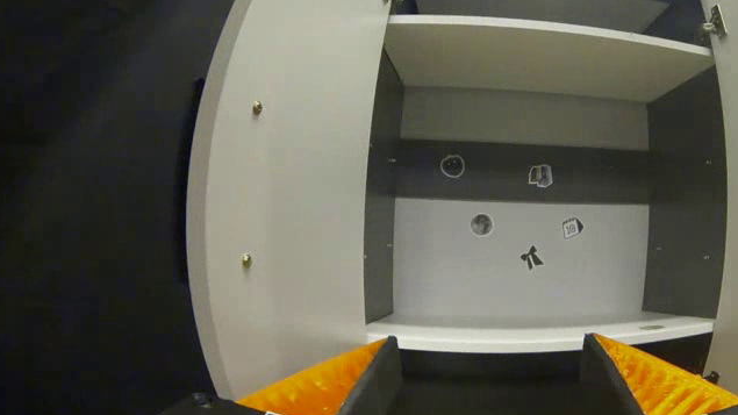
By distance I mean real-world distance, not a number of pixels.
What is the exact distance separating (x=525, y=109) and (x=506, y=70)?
0.118m

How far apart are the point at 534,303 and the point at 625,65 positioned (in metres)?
0.497

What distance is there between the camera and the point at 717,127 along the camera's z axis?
11.94 inches

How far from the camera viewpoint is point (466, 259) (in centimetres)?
65.0

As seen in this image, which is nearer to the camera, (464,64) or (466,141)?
(464,64)

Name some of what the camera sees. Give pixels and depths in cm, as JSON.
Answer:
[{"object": "cabinet shelf", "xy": [543, 54], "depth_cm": 41.3}]

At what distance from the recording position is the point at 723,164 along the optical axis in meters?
0.296

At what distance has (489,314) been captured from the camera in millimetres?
648

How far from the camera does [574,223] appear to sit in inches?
22.83

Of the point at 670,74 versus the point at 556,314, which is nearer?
the point at 670,74

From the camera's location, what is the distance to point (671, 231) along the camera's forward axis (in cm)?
44.2

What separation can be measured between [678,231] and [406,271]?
485mm

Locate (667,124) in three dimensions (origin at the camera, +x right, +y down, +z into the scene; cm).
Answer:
(47.2, -15.2, 44.2)

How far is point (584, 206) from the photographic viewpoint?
57.1 centimetres

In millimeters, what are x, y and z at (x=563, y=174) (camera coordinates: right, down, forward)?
(333, -63, 577)

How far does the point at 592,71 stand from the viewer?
434mm

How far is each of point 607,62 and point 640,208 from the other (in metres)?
0.326

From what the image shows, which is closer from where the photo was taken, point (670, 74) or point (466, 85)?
point (670, 74)
